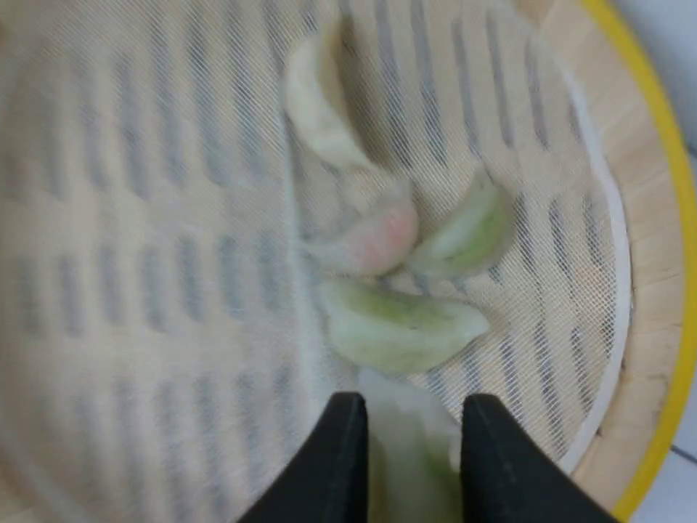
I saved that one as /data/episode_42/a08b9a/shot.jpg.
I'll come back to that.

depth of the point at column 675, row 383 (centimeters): 21.1
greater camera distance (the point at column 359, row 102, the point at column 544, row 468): point at column 359, row 102
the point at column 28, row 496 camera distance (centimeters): 22.8
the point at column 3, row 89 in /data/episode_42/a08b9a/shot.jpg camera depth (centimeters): 24.3
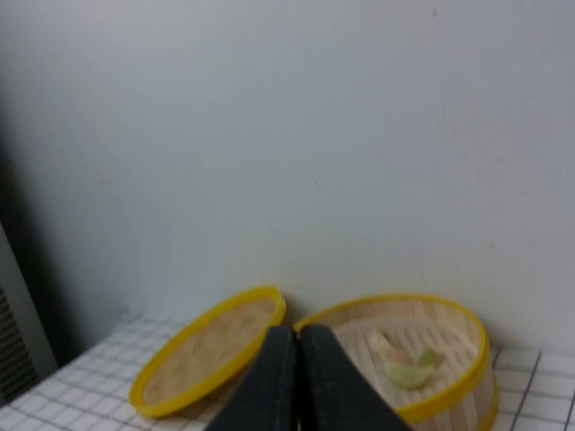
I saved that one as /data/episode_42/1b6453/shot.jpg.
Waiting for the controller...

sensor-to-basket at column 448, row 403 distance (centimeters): 49.5
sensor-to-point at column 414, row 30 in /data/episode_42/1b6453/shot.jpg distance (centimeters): 53.6
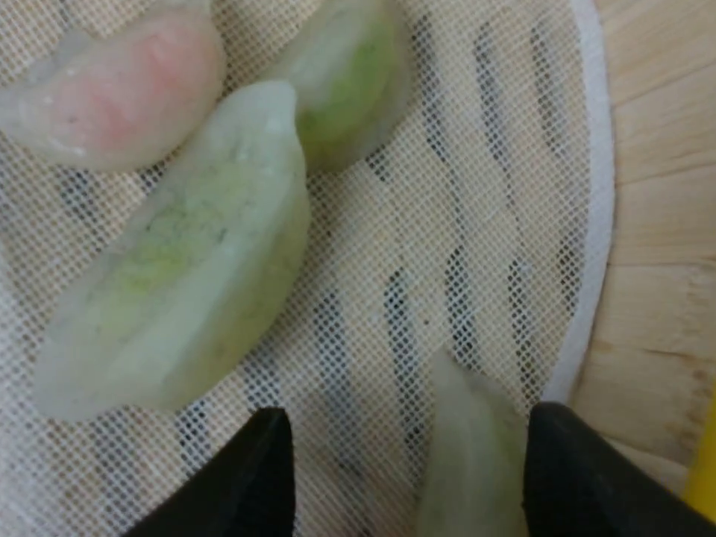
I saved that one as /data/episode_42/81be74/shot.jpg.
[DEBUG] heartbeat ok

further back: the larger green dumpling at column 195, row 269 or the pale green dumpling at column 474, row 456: pale green dumpling
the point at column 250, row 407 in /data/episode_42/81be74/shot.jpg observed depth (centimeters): 13.2
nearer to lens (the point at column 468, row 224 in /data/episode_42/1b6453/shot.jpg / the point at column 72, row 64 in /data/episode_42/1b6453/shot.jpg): point at column 468, row 224 in /data/episode_42/1b6453/shot.jpg
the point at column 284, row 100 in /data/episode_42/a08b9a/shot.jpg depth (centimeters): 24.7
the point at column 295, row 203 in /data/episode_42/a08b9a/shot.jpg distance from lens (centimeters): 24.4
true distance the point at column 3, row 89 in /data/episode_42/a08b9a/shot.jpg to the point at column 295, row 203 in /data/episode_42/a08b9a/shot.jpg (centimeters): 11.2
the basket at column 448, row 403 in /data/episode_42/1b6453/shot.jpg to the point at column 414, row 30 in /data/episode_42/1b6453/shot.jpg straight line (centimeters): 35.3
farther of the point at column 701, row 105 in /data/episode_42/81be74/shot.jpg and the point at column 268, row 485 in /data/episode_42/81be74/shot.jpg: point at column 701, row 105 in /data/episode_42/81be74/shot.jpg
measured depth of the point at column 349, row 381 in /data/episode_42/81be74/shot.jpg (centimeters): 13.7
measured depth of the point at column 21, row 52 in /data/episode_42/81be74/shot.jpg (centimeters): 12.3
